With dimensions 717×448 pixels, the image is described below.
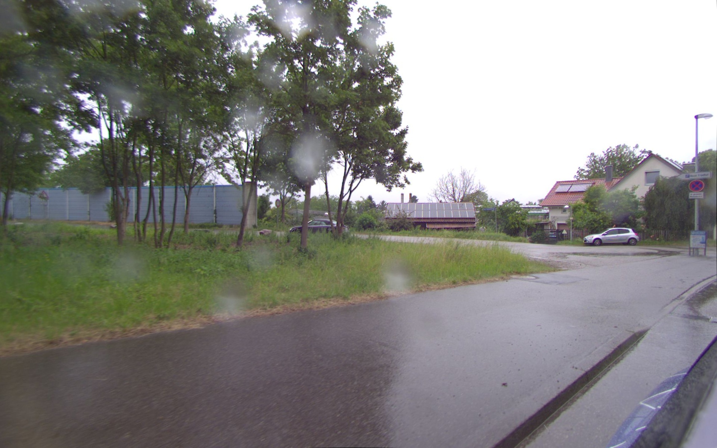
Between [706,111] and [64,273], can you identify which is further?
[706,111]

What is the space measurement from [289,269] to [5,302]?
15.5ft

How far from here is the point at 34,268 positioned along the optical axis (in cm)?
577

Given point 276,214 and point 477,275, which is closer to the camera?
point 477,275

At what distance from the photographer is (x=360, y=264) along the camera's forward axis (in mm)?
9478

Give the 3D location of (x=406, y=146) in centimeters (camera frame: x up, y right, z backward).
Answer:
(365, 276, -1934)

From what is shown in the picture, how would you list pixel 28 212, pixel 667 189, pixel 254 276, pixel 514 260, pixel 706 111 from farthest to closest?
pixel 28 212 → pixel 667 189 → pixel 706 111 → pixel 514 260 → pixel 254 276

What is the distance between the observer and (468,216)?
40.8m

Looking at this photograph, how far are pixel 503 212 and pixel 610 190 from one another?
10.7 metres

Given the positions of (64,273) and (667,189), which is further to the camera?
(667,189)

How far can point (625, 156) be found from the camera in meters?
76.4

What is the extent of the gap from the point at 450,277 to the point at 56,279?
7.09 m

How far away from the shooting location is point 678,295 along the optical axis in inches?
308

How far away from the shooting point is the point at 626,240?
3154 centimetres

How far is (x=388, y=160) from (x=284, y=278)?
13.2 metres

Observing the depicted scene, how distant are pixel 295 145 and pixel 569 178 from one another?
45338mm

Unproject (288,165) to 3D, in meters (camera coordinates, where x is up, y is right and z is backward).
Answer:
(4.92, -6.19, -35.22)

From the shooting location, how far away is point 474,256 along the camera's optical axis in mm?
11333

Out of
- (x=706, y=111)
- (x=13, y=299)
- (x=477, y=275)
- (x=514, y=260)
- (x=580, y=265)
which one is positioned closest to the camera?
(x=13, y=299)

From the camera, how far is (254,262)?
838 cm

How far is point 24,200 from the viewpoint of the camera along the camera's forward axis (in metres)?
51.3

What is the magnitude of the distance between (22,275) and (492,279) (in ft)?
28.4

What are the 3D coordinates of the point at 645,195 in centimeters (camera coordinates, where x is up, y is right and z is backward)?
(215, 2689, -3415)
